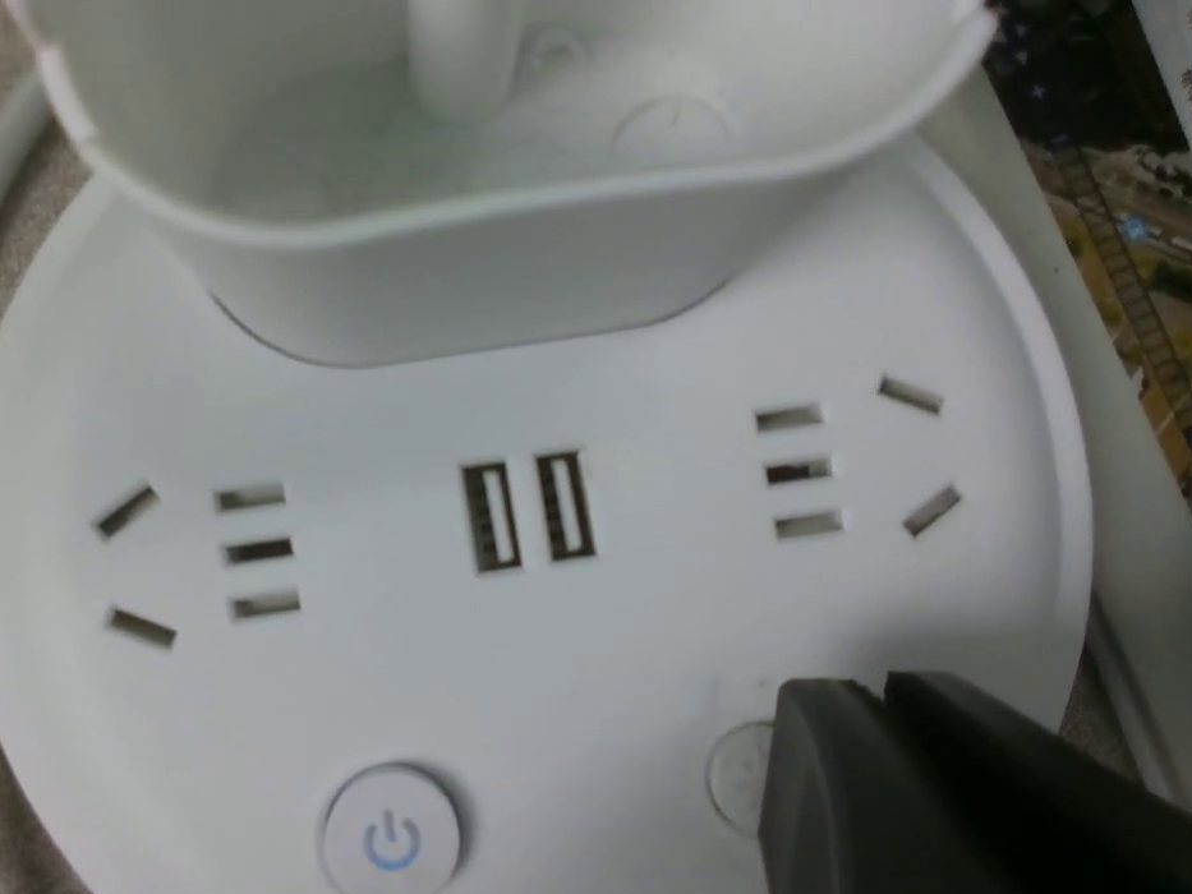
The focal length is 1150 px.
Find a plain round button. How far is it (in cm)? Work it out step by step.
Location: (739, 773)
Edges: (729, 824), (742, 724)
Size in the image = √((742 - 729)² + (824 - 724)²) = 101 px
Actual size ≈ 1.1 cm
Depth = focal length × actual size / size in the image = 1150 × 1.1 / 101 = 12.5 cm
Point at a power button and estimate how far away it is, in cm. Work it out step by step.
Location: (390, 838)
Edges: (323, 839), (461, 839)
Size in the image = 461 - 323 = 138 px
Actual size ≈ 1.5 cm
Depth = focal length × actual size / size in the image = 1150 × 1.5 / 138 = 12.5 cm
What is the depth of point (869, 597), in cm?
13.2
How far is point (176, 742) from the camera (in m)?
0.131
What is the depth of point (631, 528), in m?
0.133
